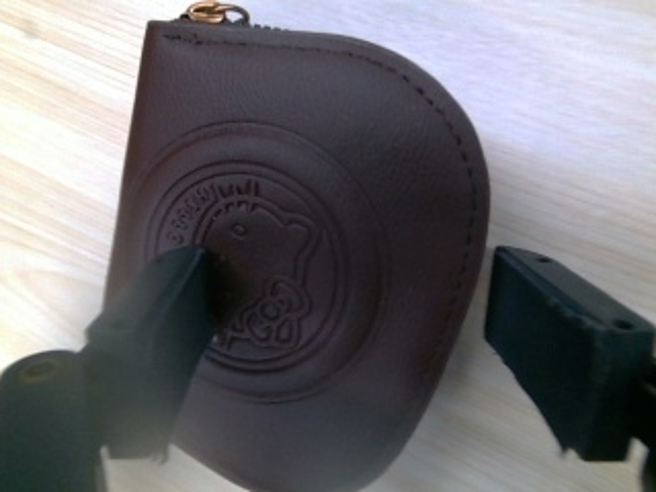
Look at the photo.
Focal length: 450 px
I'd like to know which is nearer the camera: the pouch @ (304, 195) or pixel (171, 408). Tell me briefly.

Depth-wise, of the pouch @ (304, 195) and pixel (171, 408), the nearer is pixel (171, 408).

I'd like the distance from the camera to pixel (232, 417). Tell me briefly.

Pixel (232, 417) is at a depth of 11 cm.

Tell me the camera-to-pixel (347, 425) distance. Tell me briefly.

The estimated depth of pixel (347, 425) from the camera is 10 cm.

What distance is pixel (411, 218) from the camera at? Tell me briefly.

Along the camera's viewing axis, pixel (411, 218) is 9 cm out.

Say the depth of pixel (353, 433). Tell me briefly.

From the viewpoint of this photo, pixel (353, 433) is 10 cm away.

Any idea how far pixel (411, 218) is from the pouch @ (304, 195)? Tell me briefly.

The straight-line distance between pixel (411, 218) and the pouch @ (304, 195) is 2 cm.

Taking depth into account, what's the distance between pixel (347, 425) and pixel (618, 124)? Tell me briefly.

Straight-line distance, pixel (347, 425) to pixel (618, 124): 9 cm.

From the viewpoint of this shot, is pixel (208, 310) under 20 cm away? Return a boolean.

True

